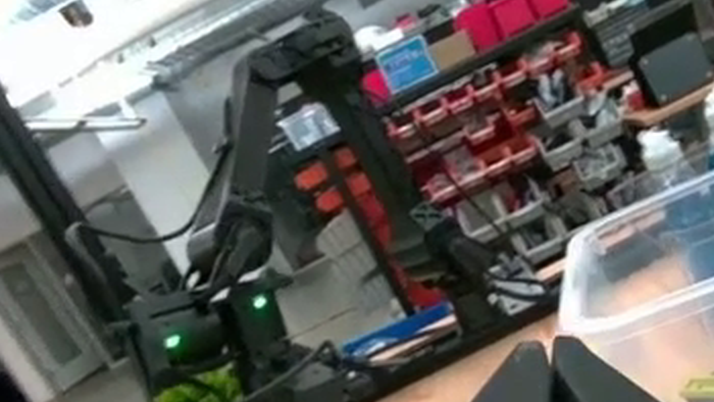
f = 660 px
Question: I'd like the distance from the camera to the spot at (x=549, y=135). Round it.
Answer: 90 inches

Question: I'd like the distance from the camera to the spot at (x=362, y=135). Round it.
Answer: 29 inches

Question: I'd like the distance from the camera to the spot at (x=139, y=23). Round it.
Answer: 185 inches

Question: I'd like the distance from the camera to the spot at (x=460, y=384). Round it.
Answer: 27 inches

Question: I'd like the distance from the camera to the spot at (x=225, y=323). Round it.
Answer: 24 inches

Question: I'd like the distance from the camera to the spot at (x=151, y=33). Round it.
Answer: 188 inches

